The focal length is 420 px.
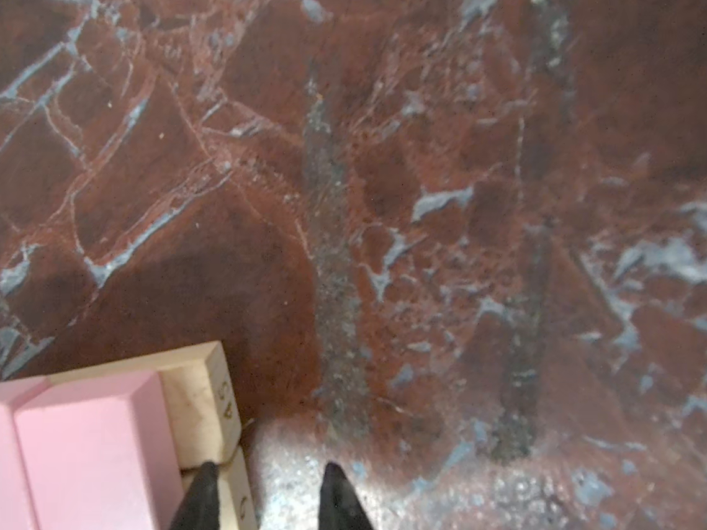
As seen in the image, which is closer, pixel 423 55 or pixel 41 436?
pixel 41 436

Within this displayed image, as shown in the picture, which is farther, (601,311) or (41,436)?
(601,311)

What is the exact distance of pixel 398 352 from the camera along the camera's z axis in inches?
4.45

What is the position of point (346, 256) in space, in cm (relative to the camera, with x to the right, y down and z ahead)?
(-0.3, -0.2, 10.9)

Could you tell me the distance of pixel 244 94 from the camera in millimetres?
103

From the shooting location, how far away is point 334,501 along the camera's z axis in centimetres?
8.3

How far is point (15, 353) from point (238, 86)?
99 millimetres

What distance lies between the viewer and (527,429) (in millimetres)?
117

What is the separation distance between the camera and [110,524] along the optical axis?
86 mm

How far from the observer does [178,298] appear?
0.358ft

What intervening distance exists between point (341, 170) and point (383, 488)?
7.8 centimetres

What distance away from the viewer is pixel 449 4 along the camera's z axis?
10.3 centimetres

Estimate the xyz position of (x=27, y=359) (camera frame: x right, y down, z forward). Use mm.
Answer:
(-97, 27, 110)

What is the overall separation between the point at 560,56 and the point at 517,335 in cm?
6.1

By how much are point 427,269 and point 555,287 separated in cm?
2.9

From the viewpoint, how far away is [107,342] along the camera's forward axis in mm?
110

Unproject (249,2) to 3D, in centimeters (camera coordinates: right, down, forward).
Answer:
(-2.6, -6.2, 10.1)

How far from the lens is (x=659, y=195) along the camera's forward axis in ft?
0.362

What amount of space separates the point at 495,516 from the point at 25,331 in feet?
0.450
